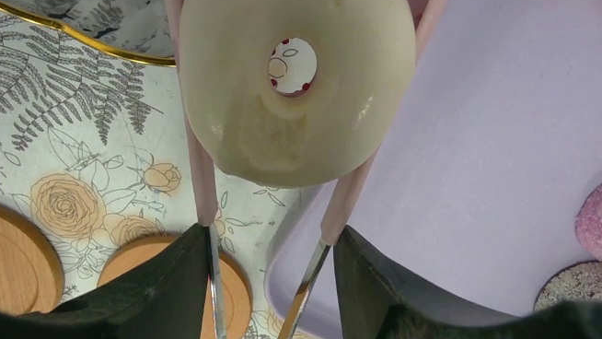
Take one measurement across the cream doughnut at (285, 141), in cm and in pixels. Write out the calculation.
Physical size ≈ 6.1 cm
Opposite edges: (179, 71), (412, 71)
Apparent size = 412 − 179 = 233 px
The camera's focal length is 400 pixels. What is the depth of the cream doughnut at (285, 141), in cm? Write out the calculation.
Distance from the camera = focal length × physical size / apparent size = 400 × 6.1 / 233 = 10.5 cm
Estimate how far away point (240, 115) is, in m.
0.105
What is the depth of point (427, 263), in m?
0.224
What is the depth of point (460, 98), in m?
0.188
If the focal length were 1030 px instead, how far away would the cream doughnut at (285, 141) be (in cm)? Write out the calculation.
Distance from the camera = focal length × physical size / apparent size = 1030 × 6.1 / 233 = 27.0 cm
